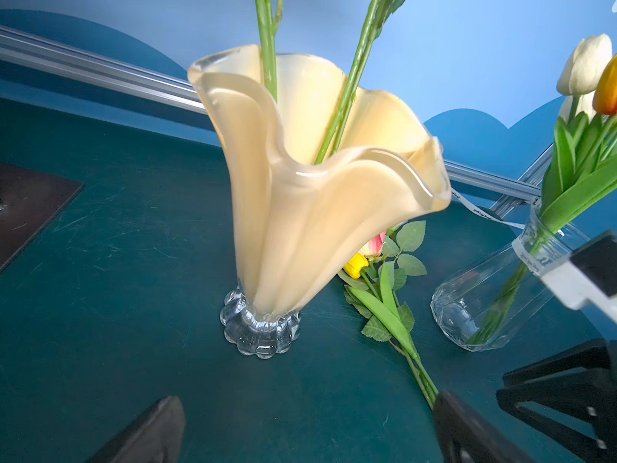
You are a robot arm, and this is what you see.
Question: Is it pixel (552,392) or pixel (504,33) that's farther from the camera? Reply in plain English.
Answer: Pixel (504,33) is more distant.

Question: Report the point-to-point distance between pixel (295,56) and pixel (504,33). No need to be exact. Reply in plain English.
Answer: 51cm

Question: How much distance lies between pixel (552,392) and pixel (434,333), point to point? No need to be exact. Reply in plain English.
Answer: I get 16cm.

